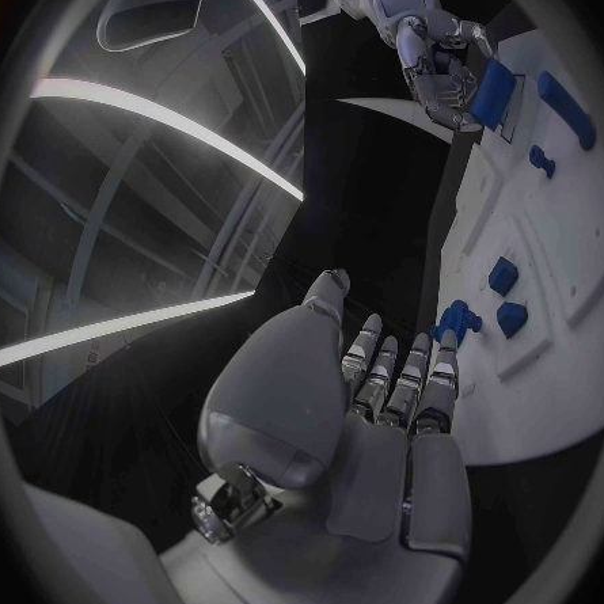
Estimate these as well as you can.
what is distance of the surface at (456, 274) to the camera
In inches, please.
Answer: Looks like 7.6 inches.
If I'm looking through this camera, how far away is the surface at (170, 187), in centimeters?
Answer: About 185.4 centimeters from the camera.
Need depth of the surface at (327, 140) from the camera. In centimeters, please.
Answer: Around 118.9 centimeters.
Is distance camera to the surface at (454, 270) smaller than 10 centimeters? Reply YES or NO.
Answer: NO
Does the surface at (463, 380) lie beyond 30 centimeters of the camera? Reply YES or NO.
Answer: NO
